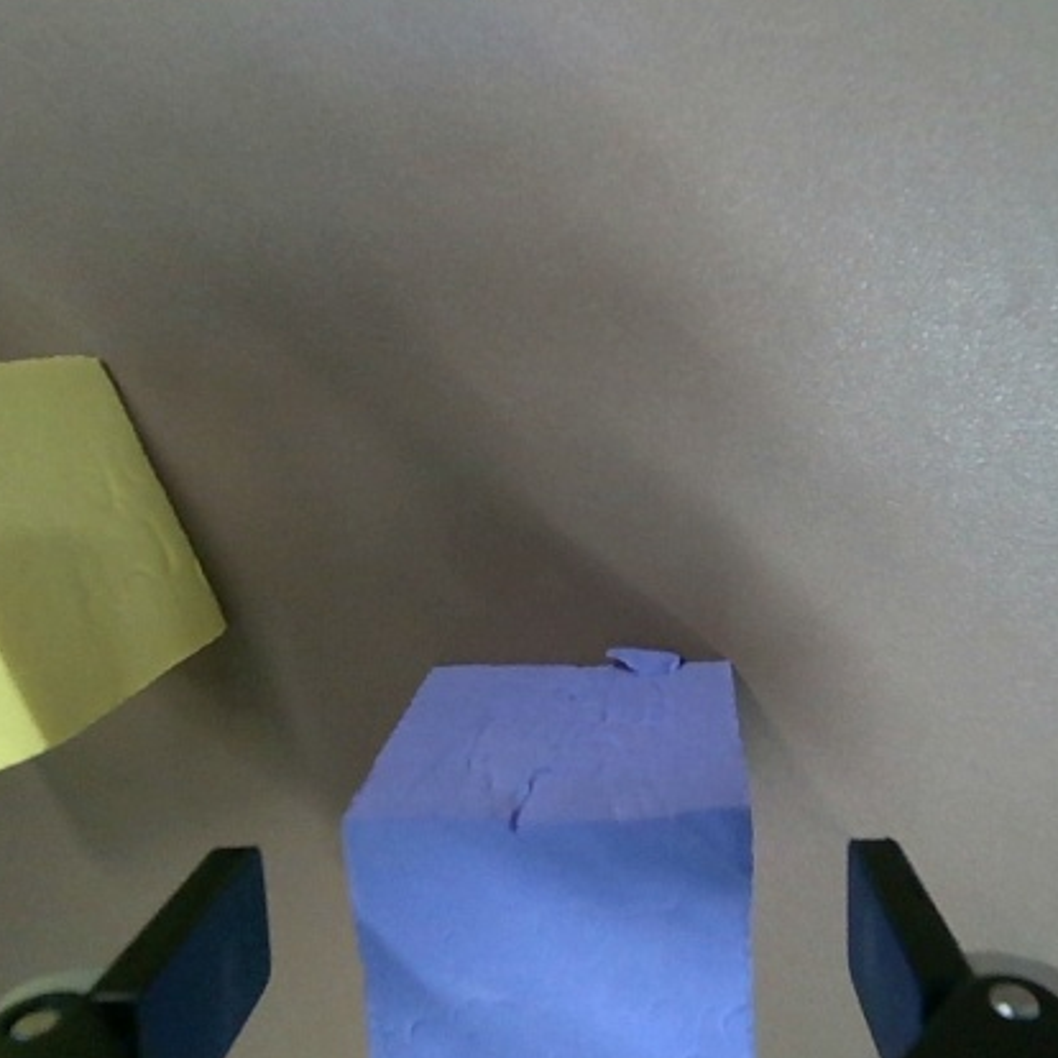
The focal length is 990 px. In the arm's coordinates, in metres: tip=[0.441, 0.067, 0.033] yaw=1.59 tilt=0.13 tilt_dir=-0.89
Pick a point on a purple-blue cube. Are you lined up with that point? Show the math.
Purple-blue cube: at (553, 836)
Spot straight below the gripper: (559, 857)
Gap right in the image ≈ 0.003 m
Gap up in the image ≈ 0.018 m
Image right, in the arm's axes = (cos(yaw), sin(yaw)) = (cos(1.59), sin(1.59)) = (-0.019, 1.000)
Image up, in the arm's axes = (-sin(yaw), cos(yaw)) = (-1.000, -0.019)
Move = gap right × image right + gap up × image up = 0.003 × (-0.019, 1.000) + 0.018 × (-1.000, -0.019) = (-0.018, 0.003) m
Target = tip + move = (0.441, 0.067) + (-0.018, 0.003) = (0.423, 0.070) m
Distance to move = √((-0.018)² + 0.003²) = 0.018 m
Lined up (within 0.02 m)? 0.018 < 0.02, so yes
